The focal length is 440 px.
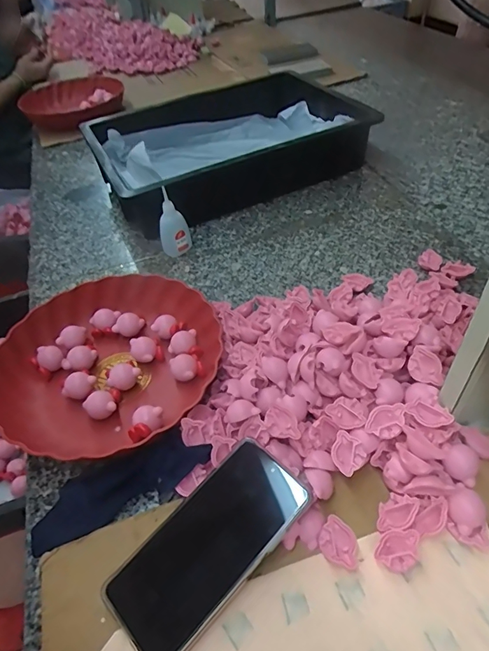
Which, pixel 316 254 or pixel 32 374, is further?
pixel 316 254

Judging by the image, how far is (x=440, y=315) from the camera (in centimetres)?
46.3

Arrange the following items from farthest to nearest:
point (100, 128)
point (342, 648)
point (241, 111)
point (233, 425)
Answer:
point (241, 111) > point (100, 128) > point (233, 425) > point (342, 648)

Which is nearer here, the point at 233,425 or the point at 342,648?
the point at 342,648

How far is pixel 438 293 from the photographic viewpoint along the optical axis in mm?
490

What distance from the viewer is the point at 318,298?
0.515 metres

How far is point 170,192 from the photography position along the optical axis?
0.586 m

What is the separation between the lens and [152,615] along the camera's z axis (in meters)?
0.316

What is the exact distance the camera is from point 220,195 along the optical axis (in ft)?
2.156

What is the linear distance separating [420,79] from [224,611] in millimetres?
1098

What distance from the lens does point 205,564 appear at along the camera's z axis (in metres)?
0.330

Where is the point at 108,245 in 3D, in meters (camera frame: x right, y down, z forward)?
(-0.207, -0.122, 0.664)

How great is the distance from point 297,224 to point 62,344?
1.236 feet

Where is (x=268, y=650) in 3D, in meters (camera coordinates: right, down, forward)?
(0.017, 0.226, 0.303)

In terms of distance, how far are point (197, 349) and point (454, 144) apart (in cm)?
63.2

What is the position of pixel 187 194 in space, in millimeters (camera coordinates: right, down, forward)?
(-80, -185, 613)

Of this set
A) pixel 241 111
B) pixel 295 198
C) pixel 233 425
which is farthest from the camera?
pixel 241 111

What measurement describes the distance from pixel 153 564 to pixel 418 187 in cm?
65.0

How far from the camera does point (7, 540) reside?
2.559ft

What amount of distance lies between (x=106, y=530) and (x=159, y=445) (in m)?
0.082

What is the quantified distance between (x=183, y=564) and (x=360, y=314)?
298 mm

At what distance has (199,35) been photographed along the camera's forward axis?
126.0 cm

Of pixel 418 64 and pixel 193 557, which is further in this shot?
pixel 418 64
